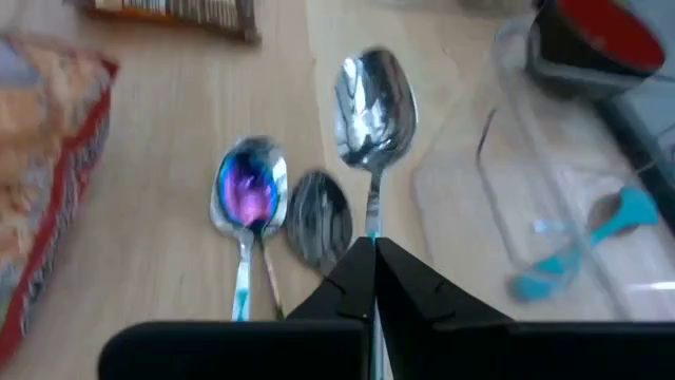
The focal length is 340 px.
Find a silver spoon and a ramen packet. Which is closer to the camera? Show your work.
Silver spoon: at (375, 109), depth ≈ 12.7 cm
Ramen packet: at (226, 16), depth ≈ 24.7 cm
Compare the depths: 12.7 < 24.7
Answer: silver spoon
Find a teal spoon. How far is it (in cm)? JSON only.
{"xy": [546, 278], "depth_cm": 21.3}
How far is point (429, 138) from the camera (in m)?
0.262
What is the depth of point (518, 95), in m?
0.324
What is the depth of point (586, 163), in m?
0.303
